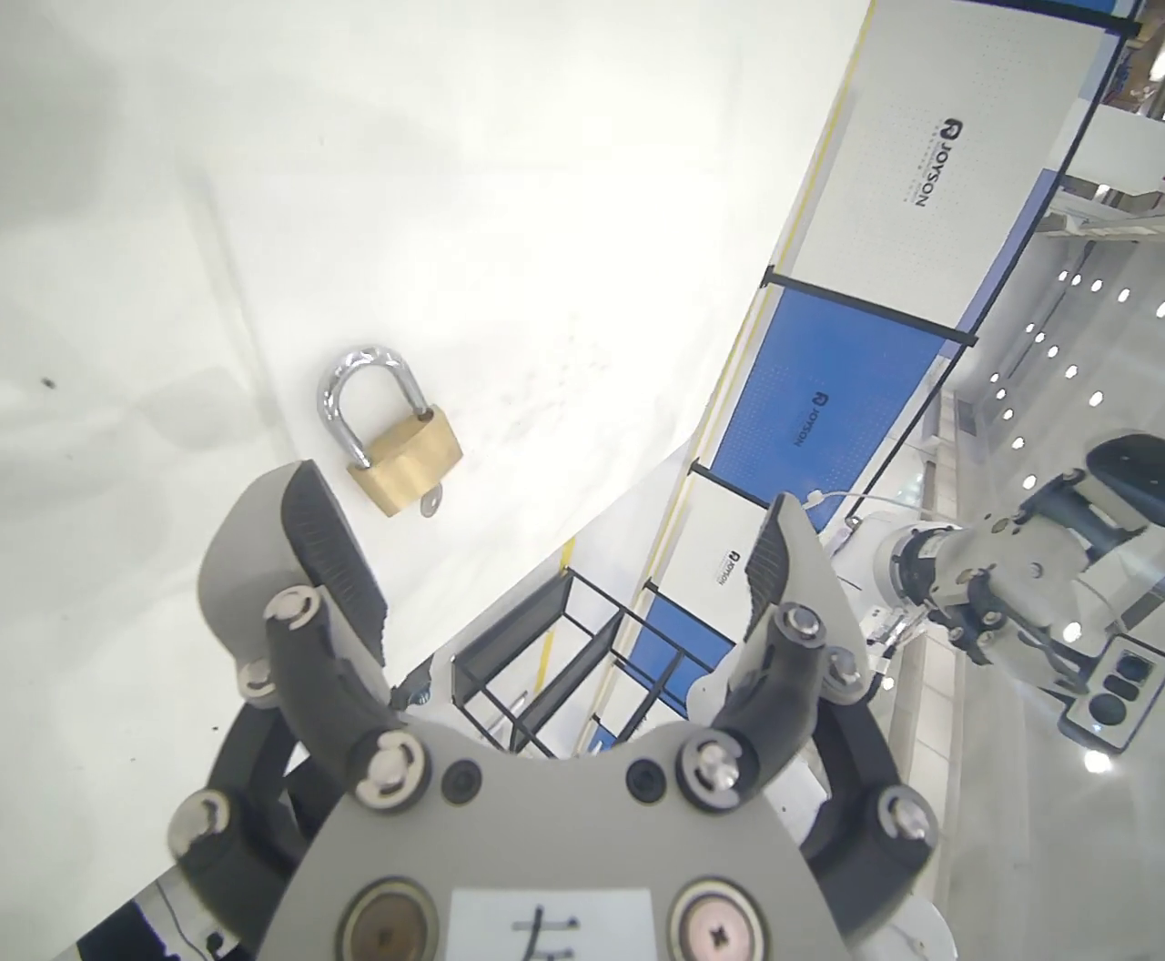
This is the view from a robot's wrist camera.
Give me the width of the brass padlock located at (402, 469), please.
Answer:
approximately 4.0 cm
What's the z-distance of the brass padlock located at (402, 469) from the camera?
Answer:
approximately 18.3 cm
